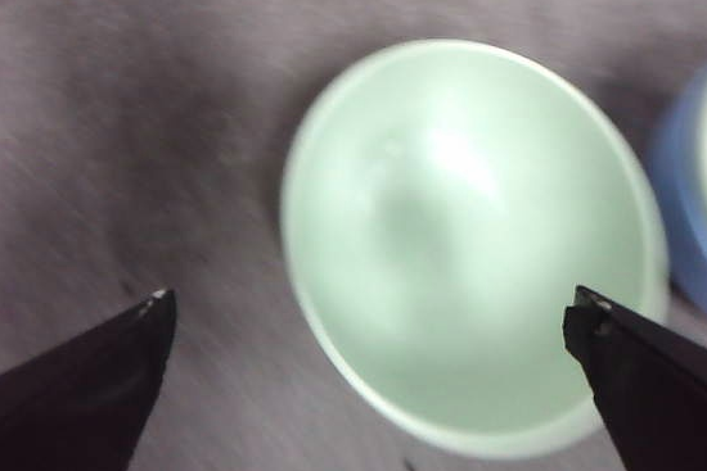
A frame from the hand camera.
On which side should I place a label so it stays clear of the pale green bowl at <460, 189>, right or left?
left
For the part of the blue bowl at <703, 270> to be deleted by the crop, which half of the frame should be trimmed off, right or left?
right
